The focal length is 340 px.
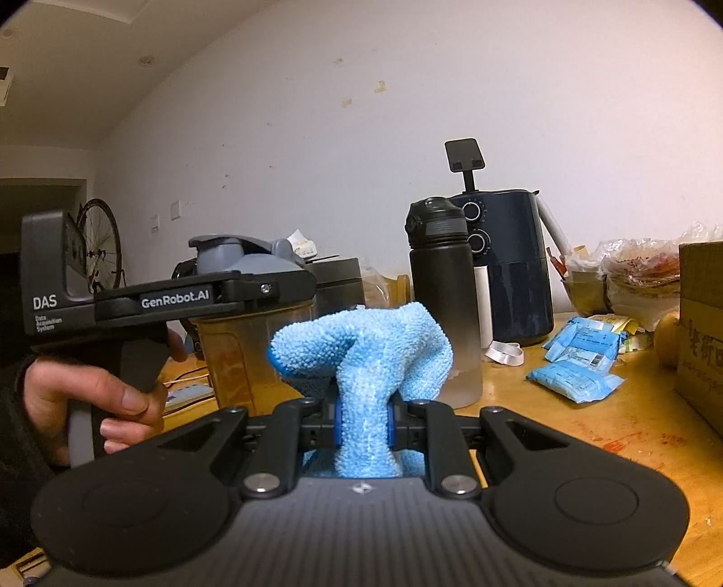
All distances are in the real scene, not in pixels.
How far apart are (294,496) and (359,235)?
44.79 inches

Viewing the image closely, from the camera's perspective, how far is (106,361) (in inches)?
6.43

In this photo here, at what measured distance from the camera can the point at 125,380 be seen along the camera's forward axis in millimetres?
174

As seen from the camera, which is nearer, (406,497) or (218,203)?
(406,497)

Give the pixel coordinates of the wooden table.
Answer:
(587, 428)

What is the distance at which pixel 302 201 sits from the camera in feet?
4.049

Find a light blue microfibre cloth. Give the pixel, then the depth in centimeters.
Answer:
(361, 342), 10.9 centimeters

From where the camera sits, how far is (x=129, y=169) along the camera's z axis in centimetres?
177.7

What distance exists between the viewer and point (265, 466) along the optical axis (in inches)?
2.40

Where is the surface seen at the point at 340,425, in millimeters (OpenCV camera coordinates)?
(-6, 37, 98)

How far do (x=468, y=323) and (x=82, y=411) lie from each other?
37.5cm

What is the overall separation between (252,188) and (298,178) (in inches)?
9.44

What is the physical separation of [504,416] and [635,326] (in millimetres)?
514

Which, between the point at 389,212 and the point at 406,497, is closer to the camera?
the point at 406,497

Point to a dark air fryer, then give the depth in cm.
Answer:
[510,267], 56.0 cm

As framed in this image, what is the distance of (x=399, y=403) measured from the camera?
103 mm

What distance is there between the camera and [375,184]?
1107 millimetres

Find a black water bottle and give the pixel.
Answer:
(440, 289)

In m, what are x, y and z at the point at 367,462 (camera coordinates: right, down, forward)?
(0.002, 0.048, 0.094)

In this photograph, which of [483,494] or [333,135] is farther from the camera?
[333,135]

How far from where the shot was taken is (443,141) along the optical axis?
3.235 feet

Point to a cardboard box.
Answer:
[700,325]
